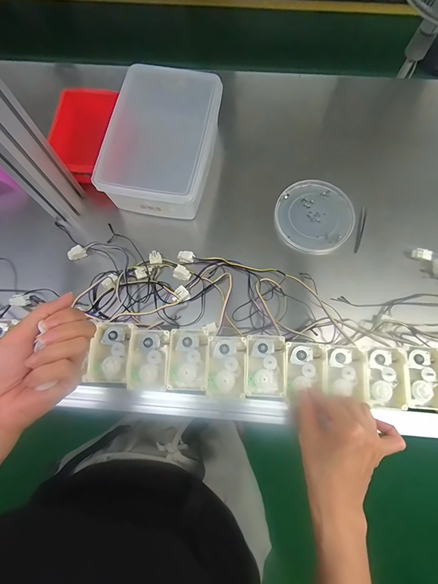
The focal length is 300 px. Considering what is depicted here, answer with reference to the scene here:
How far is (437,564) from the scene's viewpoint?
1.682 feet

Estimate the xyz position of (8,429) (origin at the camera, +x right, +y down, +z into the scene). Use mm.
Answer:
(-168, 110, 241)

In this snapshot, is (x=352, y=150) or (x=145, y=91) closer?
(x=145, y=91)

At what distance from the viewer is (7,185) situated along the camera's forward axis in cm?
63.3

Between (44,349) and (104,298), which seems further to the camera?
(104,298)

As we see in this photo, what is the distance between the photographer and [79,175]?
24.24 inches

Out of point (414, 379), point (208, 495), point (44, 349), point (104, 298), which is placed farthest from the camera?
point (104, 298)

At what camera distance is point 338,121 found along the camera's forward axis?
822 millimetres

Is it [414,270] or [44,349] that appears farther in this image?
[414,270]

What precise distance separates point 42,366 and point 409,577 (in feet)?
2.348

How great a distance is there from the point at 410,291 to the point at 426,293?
0.094ft

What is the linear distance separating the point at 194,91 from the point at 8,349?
0.608 meters

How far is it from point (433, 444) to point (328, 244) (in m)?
0.467

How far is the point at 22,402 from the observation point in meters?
0.242

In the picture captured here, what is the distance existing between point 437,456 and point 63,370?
2.355ft

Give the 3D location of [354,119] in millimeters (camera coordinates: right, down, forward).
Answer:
(377, -479, 828)

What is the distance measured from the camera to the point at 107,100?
2.312 ft

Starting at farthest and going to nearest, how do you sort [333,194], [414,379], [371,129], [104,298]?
1. [371,129]
2. [333,194]
3. [104,298]
4. [414,379]

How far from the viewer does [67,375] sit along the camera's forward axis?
0.857 feet

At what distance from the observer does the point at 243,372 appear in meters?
0.384

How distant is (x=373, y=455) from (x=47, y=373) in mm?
322

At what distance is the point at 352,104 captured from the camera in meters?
0.801

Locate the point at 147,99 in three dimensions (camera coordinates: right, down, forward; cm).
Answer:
(-14.2, -38.3, 59.6)
